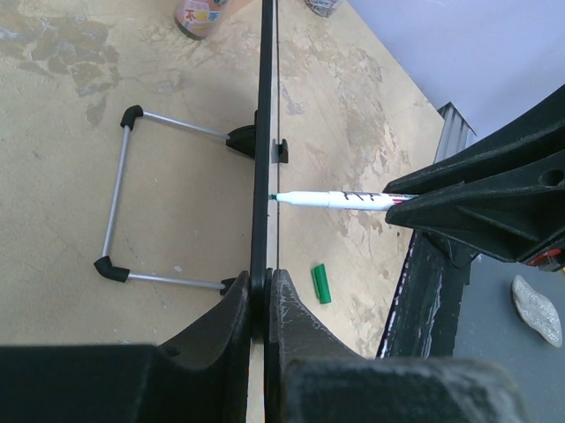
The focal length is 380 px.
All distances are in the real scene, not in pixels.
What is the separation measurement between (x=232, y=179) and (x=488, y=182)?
0.252 meters

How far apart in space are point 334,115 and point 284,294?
0.457m

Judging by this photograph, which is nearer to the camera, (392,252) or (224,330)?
(224,330)

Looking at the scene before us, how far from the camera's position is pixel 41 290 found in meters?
0.253

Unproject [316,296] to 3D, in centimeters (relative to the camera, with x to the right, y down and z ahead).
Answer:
(3.5, 8.9, 39.4)

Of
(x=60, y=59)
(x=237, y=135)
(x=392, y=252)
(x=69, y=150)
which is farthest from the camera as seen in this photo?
(x=392, y=252)

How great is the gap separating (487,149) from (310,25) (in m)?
0.473

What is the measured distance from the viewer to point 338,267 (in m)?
0.431

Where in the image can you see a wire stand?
(115, 203)

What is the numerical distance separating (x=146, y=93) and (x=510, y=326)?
63.3 centimetres

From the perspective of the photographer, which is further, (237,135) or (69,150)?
(237,135)

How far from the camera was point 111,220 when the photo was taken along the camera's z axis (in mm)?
298

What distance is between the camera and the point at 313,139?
1.607 ft

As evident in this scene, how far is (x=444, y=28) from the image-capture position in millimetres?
712

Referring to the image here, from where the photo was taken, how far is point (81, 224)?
0.284 metres

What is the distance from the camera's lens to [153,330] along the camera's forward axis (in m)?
0.286

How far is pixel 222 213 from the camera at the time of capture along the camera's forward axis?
1.195 feet

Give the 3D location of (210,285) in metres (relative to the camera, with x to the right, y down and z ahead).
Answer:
(-0.062, 0.064, 0.326)
